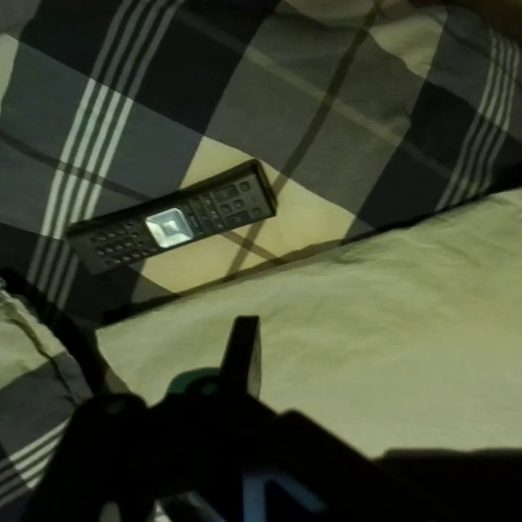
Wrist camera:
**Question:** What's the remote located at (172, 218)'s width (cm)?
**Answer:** 4.7

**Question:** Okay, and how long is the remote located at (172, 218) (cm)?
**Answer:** 18.9

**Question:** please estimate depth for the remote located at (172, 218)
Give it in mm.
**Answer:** 470

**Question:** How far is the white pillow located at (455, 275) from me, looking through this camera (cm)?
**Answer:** 46.9

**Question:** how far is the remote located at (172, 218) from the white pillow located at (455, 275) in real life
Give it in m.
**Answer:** 0.255

